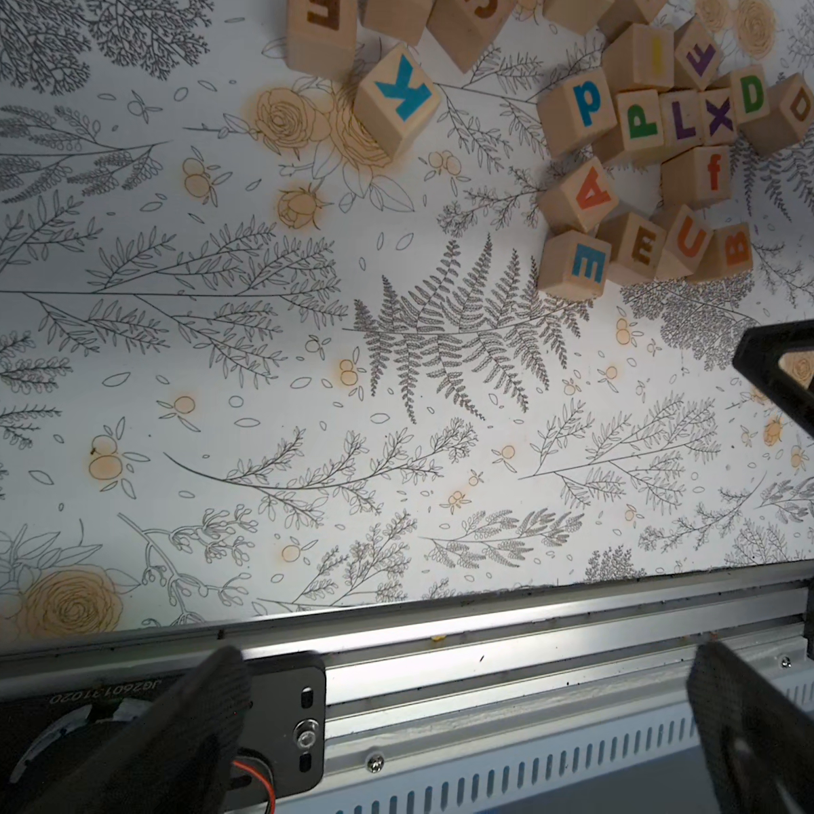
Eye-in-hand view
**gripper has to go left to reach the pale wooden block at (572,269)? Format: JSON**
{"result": false}

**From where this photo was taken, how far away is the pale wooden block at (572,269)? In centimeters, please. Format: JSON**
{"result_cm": 25.9}

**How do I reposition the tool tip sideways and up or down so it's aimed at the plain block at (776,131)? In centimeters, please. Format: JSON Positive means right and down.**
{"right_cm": 21.6, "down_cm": -10.3}

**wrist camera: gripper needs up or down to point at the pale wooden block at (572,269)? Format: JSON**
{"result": "up"}

